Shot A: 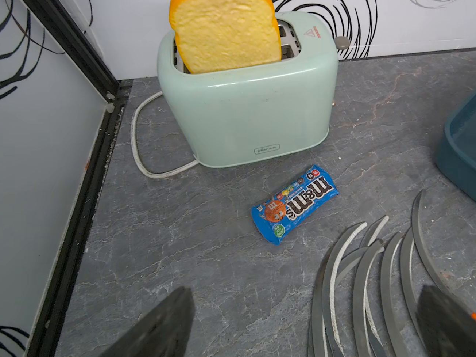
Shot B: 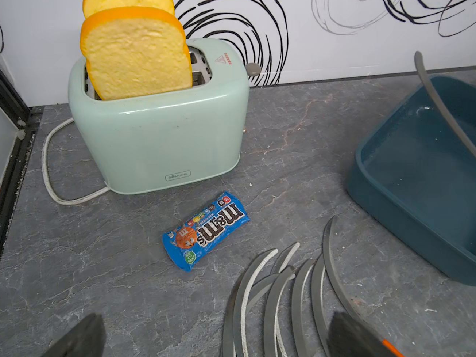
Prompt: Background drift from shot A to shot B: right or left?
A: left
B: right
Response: A

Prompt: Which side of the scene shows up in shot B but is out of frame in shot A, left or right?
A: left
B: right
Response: B

